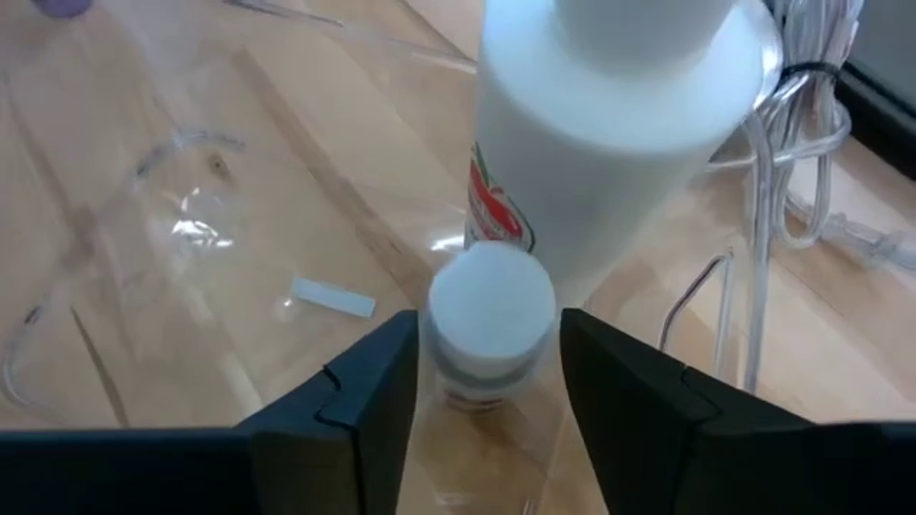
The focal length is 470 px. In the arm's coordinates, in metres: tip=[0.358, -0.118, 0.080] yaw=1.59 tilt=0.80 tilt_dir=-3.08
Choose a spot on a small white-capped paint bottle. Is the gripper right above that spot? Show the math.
Small white-capped paint bottle: at (491, 328)
Spot straight below the gripper: (500, 332)
Error right in the image ≈ -0.002 m
Error up in the image ≈ -0.002 m
Image right, in the arm's axes = (cos(yaw), sin(yaw)) = (cos(1.59), sin(1.59)) = (-0.019, 1.000)
Image up, in the arm's axes = (-sin(yaw), cos(yaw)) = (-1.000, -0.019)
Move = error right × image right + error up × image up = -0.002 × (-0.019, 1.000) + (-0.002) × (-1.000, -0.019) = (0.002, -0.002) m
New position = tip + move = (0.358, -0.118) + (0.002, -0.002) = (0.360, -0.120) m
Distance to move = √(0.002² + (-0.002)²) = 0.003 m
Lined up (within 0.02 m)? 0.003 < 0.02, so yes
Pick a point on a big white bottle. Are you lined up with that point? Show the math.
Big white bottle: at (616, 129)
Spot straight below the gripper: (500, 332)
Error right in the image ≈ 0.017 m
Error up in the image ≈ 0.020 m
Image right, in the arm's axes = (cos(yaw), sin(yaw)) = (cos(1.59), sin(1.59)) = (-0.019, 1.000)
Image up, in the arm's axes = (-sin(yaw), cos(yaw)) = (-1.000, -0.019)
Move = error right × image right + error up × image up = 0.017 × (-0.019, 1.000) + 0.020 × (-1.000, -0.019) = (-0.020, 0.017) m
New position = tip + move = (0.358, -0.118) + (-0.020, 0.017) = (0.338, -0.101) m
Distance to move = √((-0.020)² + 0.017²) = 0.026 m
Lined up (within 0.02 m)? 0.026 ≥ 0.02, so no
